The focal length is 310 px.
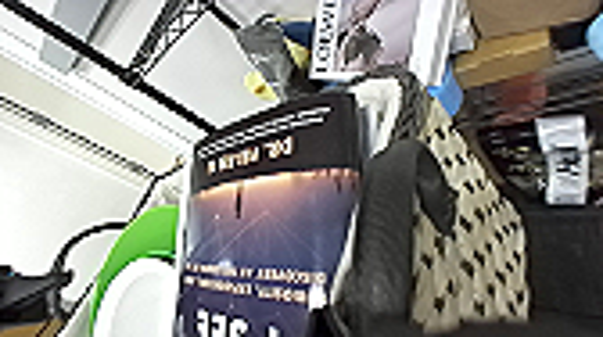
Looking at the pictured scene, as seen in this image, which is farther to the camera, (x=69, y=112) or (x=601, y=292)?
(x=69, y=112)

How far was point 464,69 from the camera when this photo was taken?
0.497m

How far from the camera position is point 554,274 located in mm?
806

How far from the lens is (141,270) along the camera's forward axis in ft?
1.023

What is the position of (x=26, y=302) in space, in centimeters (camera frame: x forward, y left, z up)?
(33.8, 29.0, -14.4)

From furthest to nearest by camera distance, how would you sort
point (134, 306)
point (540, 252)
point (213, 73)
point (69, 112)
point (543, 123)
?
point (69, 112)
point (213, 73)
point (540, 252)
point (543, 123)
point (134, 306)

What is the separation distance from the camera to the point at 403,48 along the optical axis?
49.7 cm

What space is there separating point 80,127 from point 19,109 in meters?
0.384

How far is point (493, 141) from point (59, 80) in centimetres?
151.0

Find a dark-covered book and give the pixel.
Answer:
(270, 216)

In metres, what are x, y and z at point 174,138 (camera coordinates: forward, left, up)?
(1.704, 0.646, 0.181)

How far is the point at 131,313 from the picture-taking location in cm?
31.5

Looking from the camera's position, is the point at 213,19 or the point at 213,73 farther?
the point at 213,73

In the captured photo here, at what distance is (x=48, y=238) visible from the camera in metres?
2.332

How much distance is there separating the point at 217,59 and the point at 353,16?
67.4cm

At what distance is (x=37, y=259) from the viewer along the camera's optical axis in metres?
2.303

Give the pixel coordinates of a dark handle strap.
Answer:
(396,224)

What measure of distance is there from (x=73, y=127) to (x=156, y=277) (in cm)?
260.5

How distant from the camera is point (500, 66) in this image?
46.9 cm
